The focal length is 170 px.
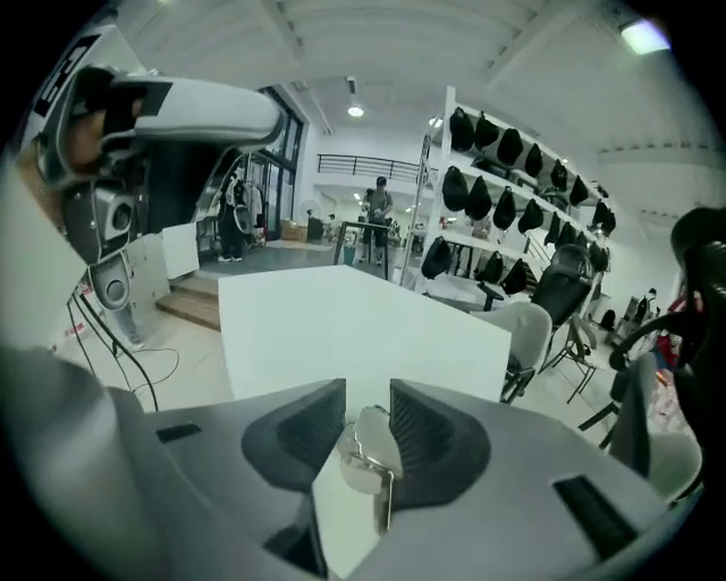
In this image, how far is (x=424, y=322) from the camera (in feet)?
1.530

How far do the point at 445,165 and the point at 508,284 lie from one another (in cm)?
91.8

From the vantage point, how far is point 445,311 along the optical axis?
54.3cm

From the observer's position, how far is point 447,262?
963 mm

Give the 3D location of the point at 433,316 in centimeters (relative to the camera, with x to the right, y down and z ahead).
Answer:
(21.2, 7.0, 50.7)

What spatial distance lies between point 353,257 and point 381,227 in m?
1.310

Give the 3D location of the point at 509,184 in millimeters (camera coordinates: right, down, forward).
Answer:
(931, -703, 796)

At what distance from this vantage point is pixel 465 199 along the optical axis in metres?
0.818

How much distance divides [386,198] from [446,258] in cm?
251.1

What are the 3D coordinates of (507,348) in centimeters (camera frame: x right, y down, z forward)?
(38.2, 14.9, 37.2)

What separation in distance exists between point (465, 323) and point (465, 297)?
0.778 meters

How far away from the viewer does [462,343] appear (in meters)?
0.391

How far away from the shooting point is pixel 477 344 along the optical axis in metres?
0.390

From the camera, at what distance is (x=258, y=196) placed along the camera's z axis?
123.11 inches

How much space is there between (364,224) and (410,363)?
198.3 centimetres

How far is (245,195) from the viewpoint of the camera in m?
2.766

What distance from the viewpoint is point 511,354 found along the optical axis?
75.1 centimetres

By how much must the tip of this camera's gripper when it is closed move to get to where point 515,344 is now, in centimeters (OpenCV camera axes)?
(82.4, 22.4, 63.0)

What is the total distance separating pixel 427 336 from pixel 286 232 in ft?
19.208

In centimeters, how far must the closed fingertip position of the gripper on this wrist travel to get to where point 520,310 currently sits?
108.7
